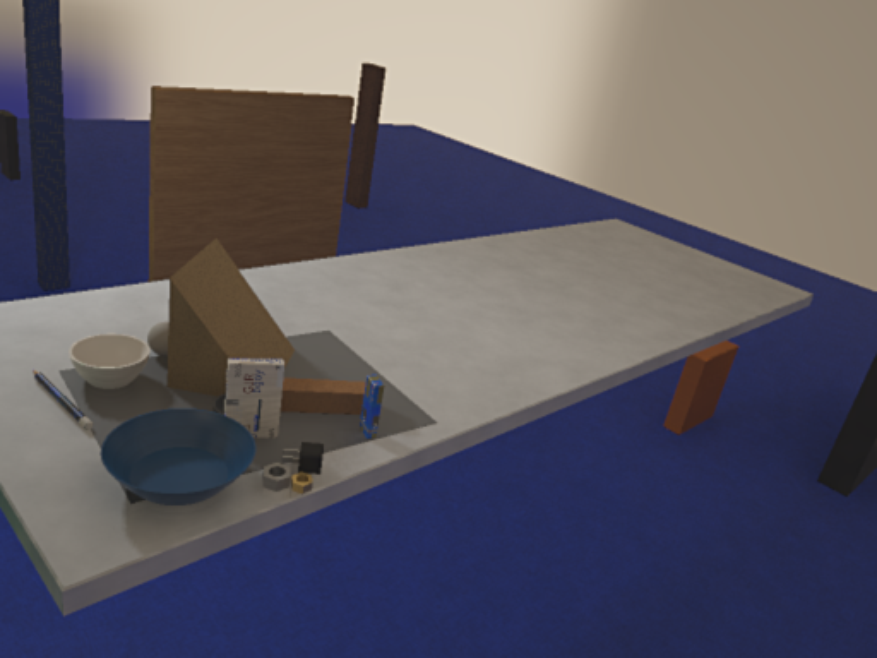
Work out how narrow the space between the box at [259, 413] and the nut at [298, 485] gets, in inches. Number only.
3.0

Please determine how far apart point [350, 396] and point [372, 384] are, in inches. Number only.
2.4

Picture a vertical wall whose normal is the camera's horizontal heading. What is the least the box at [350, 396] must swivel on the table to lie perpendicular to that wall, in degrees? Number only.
74

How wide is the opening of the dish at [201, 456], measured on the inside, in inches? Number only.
5.3

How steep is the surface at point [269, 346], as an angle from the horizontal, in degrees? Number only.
50

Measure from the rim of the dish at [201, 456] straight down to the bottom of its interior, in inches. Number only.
1.2

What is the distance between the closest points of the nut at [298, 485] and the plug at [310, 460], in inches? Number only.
0.3

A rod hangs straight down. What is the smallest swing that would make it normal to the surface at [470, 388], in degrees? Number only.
0

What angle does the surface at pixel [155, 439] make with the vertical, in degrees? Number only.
40

